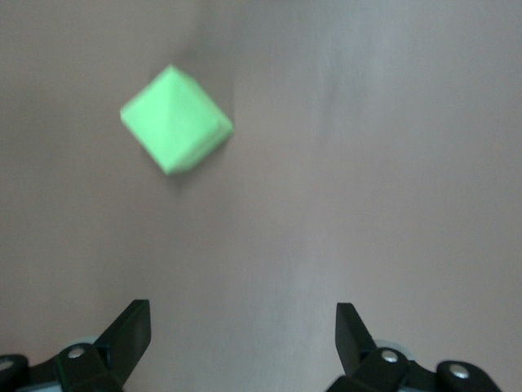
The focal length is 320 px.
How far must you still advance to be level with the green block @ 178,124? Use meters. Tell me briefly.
Estimated 0.100 m.

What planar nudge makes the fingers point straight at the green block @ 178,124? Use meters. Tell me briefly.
Just 0.058 m to the left and 0.114 m up.

